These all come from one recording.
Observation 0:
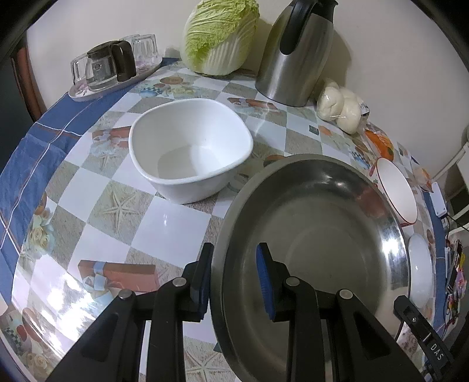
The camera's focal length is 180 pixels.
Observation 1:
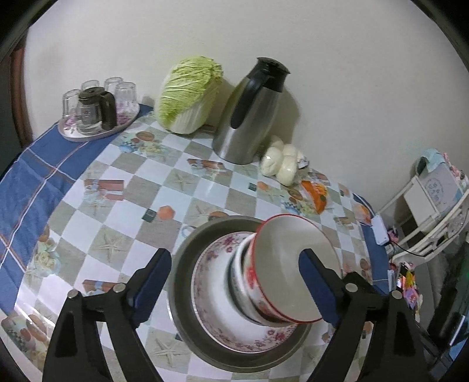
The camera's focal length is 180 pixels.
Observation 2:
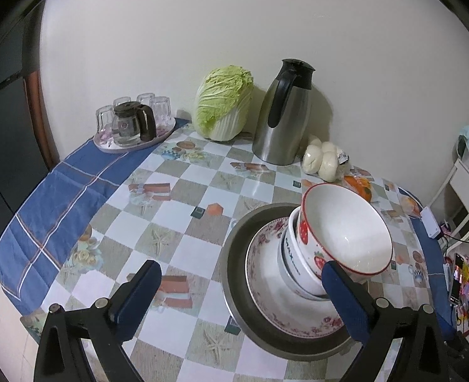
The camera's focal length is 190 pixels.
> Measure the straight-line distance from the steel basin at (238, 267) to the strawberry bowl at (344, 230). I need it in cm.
roughly 14 cm
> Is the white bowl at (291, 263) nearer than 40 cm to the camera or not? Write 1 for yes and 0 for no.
1
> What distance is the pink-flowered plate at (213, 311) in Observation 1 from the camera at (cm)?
It's roughly 20 cm from the lens.
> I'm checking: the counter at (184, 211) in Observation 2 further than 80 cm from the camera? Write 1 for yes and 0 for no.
0
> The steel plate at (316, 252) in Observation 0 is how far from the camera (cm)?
Roughly 15 cm.
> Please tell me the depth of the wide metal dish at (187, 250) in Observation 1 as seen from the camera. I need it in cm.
Maybe 22 cm.
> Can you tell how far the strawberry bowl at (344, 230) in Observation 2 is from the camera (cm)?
I'd estimate 20 cm.
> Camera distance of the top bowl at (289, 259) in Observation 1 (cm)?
Maybe 16 cm.
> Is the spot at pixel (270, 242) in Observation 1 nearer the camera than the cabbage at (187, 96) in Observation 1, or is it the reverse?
The spot at pixel (270, 242) in Observation 1 is nearer.
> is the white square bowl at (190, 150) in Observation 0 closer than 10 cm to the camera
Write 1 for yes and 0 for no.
0
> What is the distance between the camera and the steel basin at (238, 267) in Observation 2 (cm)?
Close to 21 cm.
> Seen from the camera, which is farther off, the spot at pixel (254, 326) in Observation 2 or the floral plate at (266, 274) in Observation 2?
The floral plate at (266, 274) in Observation 2 lies farther out.
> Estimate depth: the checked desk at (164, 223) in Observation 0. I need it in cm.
The checked desk at (164, 223) in Observation 0 sits about 17 cm away.
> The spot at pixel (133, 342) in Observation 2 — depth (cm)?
The spot at pixel (133, 342) in Observation 2 sits about 16 cm away.
